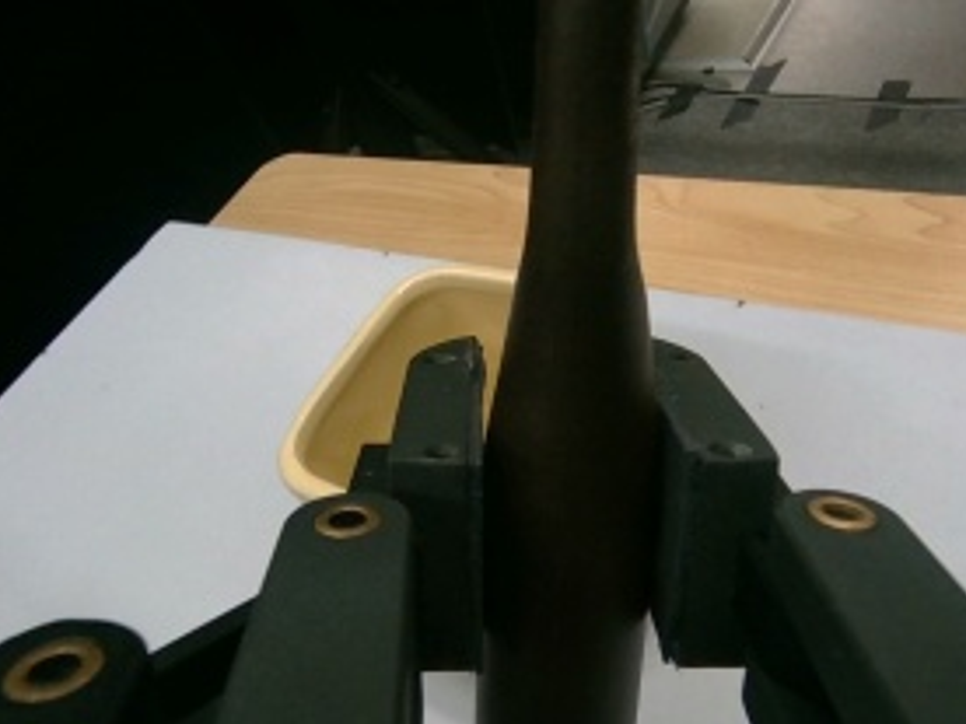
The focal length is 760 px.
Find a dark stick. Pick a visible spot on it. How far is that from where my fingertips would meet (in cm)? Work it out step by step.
Where the fingertips would meet: at (556, 463), depth ≈ 11.2 cm
Dark stick: at (572, 438), depth ≈ 8.2 cm
Forward = object depth − fingertip depth = 8.2 − 11.2 = -3.0 cm
Right of the fingertips ≈ -0.1 cm
Down from the fingertips ≈ -0.4 cm
Straight-line distance = √(forward² + right² + down²) = √((-3.0)² + (-0.1)² + (-0.4)²) = 3.0 cm
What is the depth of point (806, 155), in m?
1.408
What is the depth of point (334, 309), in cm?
41.6
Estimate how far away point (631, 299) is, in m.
0.083
